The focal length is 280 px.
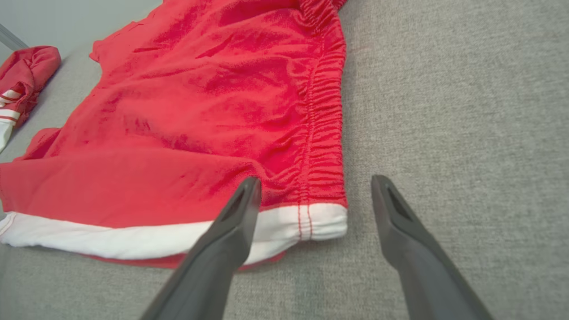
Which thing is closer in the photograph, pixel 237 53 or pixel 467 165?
pixel 467 165

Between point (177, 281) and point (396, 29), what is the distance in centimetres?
15.3

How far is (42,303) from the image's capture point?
0.190 meters

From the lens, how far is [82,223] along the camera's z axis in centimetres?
18.6

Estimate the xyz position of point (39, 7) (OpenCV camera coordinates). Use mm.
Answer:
(-660, -412, 768)

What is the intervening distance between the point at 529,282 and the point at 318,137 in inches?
3.56

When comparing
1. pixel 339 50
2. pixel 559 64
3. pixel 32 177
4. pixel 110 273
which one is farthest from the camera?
pixel 32 177

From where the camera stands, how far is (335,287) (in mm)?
105

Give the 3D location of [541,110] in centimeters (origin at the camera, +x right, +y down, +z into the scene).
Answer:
(9.5, -1.8, 9.5)

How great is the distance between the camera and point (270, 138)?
0.135 metres

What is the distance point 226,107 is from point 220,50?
2.02 inches

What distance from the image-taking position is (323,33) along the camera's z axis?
0.150 m

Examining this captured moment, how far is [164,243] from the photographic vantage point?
0.145 metres

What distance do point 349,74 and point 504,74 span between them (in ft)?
0.224

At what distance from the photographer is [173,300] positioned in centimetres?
6.3

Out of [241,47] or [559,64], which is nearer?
[559,64]

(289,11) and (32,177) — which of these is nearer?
(289,11)

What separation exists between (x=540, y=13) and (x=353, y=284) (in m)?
0.142

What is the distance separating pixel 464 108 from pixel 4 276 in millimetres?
336

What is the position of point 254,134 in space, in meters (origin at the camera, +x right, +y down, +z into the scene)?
(-0.015, -0.012, 0.140)

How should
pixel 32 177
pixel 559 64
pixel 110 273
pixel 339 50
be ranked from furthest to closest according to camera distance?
pixel 32 177 → pixel 110 273 → pixel 339 50 → pixel 559 64

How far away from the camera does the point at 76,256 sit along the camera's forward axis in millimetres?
187

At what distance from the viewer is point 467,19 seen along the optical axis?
5.06 inches
